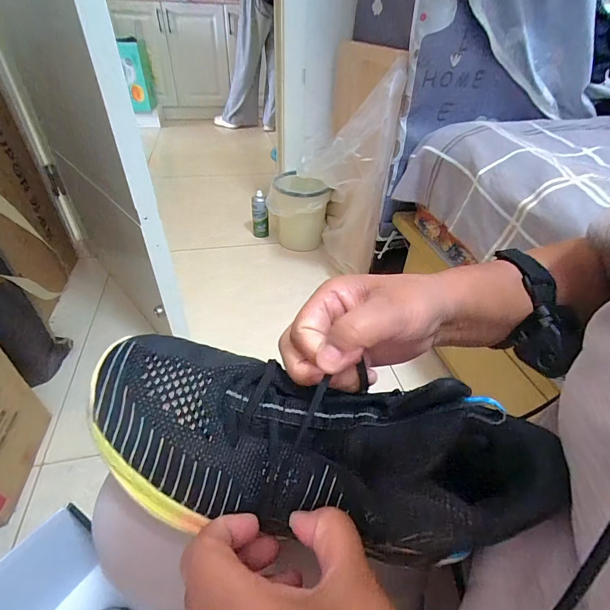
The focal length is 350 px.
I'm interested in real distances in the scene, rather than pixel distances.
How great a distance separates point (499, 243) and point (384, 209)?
414mm

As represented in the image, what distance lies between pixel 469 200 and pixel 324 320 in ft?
1.883

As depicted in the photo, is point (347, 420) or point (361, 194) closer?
point (347, 420)

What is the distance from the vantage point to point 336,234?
3.858 ft

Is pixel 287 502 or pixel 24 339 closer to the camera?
pixel 287 502

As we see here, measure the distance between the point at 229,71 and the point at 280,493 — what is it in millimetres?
2770

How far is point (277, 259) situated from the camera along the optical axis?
126.9cm

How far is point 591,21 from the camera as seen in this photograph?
790mm

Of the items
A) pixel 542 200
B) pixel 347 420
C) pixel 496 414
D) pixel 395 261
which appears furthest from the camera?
pixel 395 261

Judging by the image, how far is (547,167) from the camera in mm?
583

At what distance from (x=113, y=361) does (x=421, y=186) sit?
2.514 ft

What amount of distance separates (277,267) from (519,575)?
1096mm

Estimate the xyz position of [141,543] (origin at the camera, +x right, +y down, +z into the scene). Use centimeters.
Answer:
(-10.4, 15.2, 22.4)

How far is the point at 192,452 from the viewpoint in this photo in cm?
19.8

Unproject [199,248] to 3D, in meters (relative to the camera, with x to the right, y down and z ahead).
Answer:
(-0.385, -0.204, 1.280)

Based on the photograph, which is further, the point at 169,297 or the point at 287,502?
the point at 169,297

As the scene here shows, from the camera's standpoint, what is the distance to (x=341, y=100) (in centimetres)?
97.9

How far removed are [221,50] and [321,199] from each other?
181.8 cm

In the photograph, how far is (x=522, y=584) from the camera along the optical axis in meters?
0.191

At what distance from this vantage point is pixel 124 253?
1099 millimetres

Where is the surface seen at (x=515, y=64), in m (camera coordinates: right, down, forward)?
(0.505, -0.578, 0.844)

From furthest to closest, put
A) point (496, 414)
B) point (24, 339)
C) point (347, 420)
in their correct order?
point (24, 339) > point (347, 420) > point (496, 414)

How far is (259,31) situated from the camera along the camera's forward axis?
1930 millimetres
